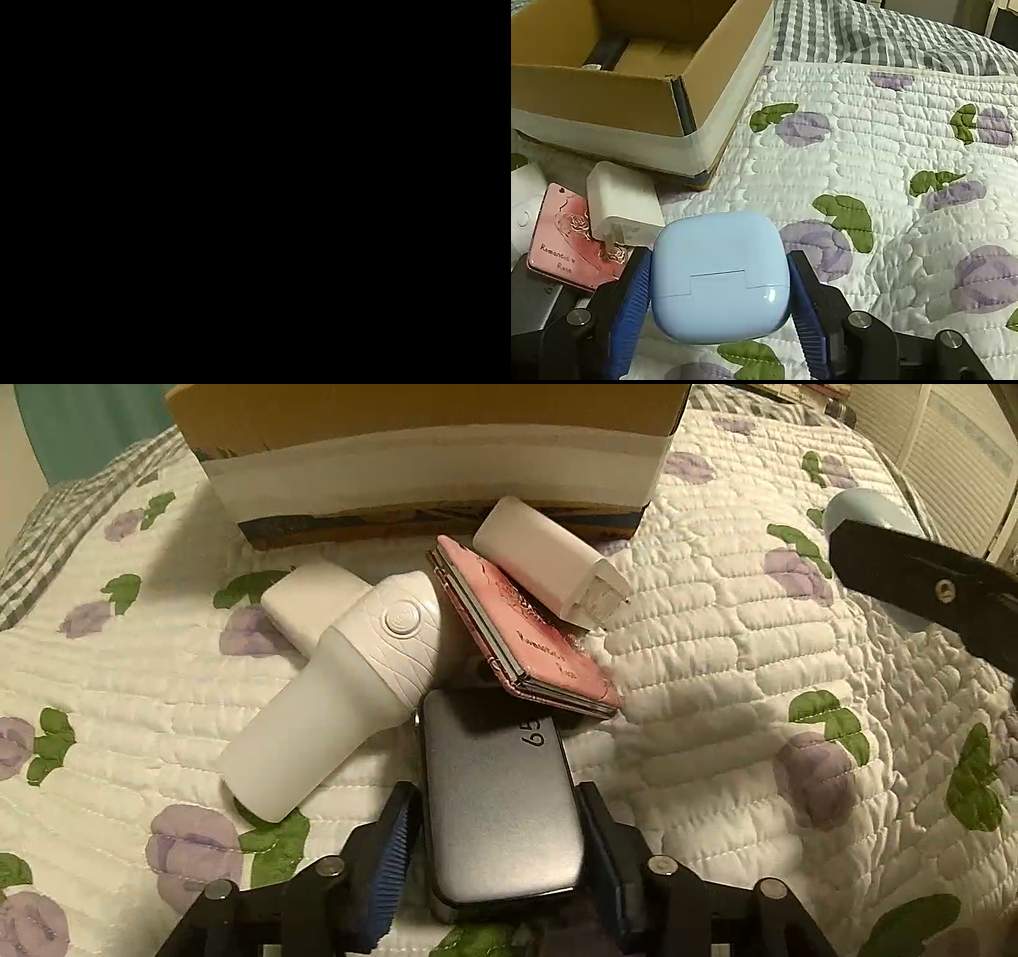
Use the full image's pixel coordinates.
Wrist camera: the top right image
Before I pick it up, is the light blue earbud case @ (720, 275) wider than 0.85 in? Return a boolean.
True
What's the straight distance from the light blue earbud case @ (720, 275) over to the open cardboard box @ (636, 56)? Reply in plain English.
roughly 12.3 in
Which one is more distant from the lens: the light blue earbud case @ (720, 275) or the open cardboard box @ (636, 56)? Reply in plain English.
It would be the open cardboard box.
